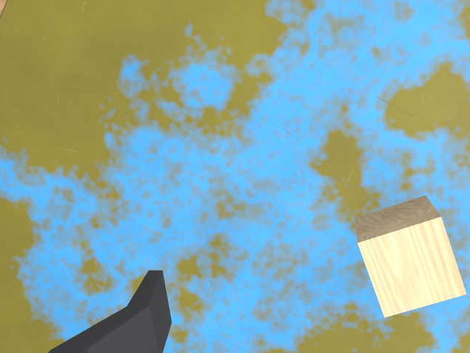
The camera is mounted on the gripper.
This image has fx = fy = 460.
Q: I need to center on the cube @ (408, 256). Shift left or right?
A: Right
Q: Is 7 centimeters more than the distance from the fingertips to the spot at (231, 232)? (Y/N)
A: N
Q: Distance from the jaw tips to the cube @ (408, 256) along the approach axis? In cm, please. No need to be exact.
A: 7 centimeters
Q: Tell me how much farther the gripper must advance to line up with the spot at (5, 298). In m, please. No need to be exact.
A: 0.13 meters
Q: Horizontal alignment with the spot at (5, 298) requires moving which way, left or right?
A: Left
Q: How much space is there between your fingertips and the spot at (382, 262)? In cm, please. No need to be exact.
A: 9 centimeters
